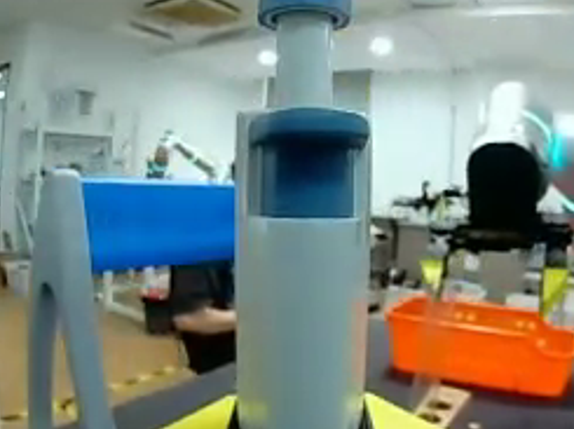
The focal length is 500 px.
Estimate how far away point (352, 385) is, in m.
0.083
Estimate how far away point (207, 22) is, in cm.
454.5
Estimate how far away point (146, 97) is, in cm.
534.3
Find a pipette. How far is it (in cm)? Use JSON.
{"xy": [301, 378], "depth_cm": 8.0}
